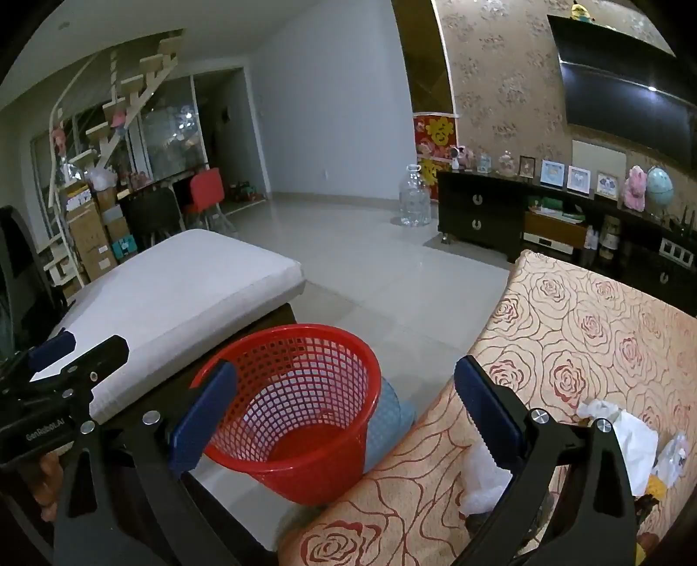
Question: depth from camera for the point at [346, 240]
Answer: about 1.81m

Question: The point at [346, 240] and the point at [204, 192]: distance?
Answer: about 1.37m

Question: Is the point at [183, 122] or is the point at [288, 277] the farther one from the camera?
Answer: the point at [183, 122]

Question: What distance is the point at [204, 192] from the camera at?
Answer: about 2.02m

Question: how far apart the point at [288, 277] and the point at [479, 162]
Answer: about 1.28m

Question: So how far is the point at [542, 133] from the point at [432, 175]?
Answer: about 0.90m

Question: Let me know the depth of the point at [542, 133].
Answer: about 1.09m

